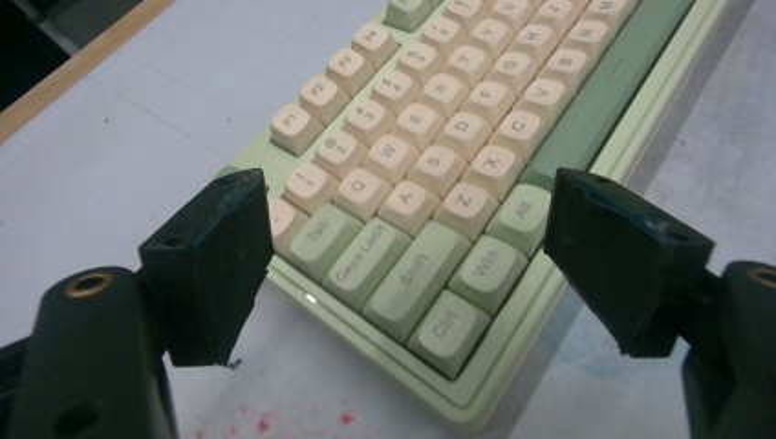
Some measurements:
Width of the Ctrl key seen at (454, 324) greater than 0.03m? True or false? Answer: false
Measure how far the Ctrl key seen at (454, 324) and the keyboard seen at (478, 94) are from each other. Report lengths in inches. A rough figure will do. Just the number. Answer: 4
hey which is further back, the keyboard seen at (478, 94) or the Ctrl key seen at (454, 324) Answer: keyboard
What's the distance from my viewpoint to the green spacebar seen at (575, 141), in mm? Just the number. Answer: 142
